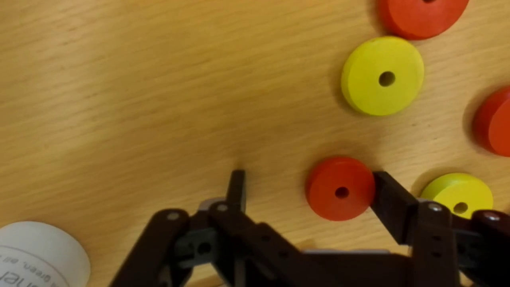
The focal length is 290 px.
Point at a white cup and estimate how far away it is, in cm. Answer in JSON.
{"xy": [45, 261], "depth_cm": 15.3}
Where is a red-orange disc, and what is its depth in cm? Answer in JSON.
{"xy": [416, 19], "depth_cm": 12.4}
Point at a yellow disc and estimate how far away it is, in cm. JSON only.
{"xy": [383, 73], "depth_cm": 13.7}
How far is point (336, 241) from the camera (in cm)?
18.0
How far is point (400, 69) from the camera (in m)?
0.131
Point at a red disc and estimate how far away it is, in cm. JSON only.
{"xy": [340, 182], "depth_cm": 15.3}
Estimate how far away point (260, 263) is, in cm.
8.5
